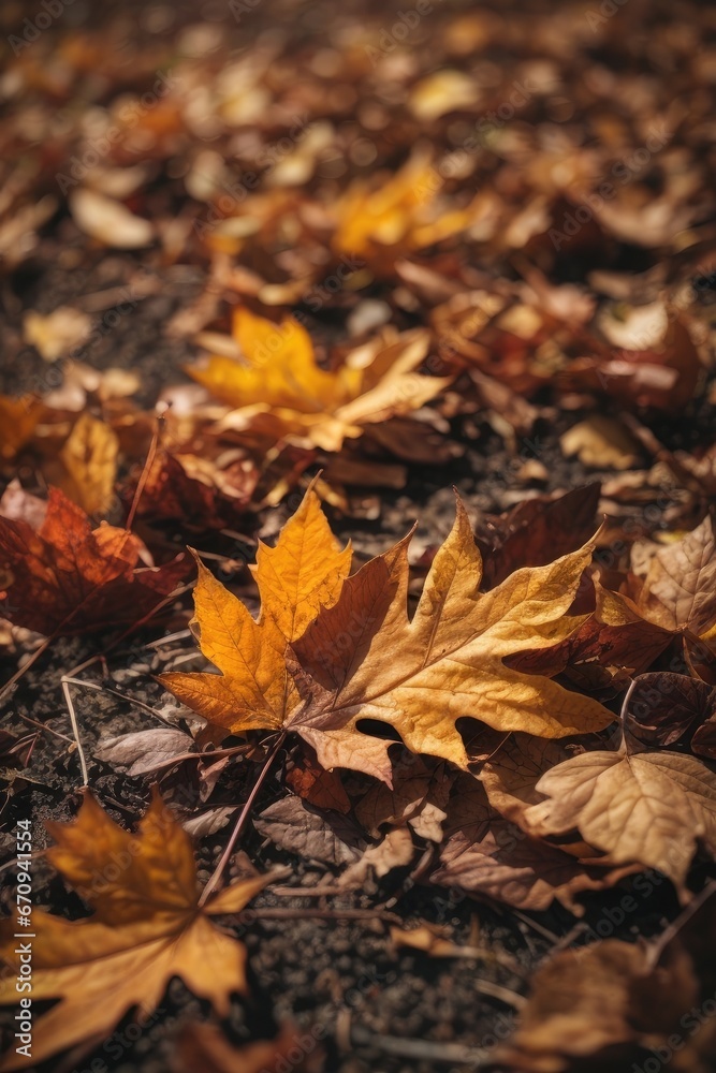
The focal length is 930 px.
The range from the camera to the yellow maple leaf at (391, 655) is 254 mm.
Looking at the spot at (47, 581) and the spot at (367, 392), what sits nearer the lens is the spot at (47, 581).
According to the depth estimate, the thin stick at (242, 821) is 248 mm from the camera.
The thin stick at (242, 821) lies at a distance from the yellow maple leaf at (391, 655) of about 60 mm.
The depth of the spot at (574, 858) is 238 mm.
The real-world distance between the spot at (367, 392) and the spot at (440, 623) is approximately 121 mm.
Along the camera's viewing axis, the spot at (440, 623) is 251 mm out.
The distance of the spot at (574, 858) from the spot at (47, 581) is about 171 mm.
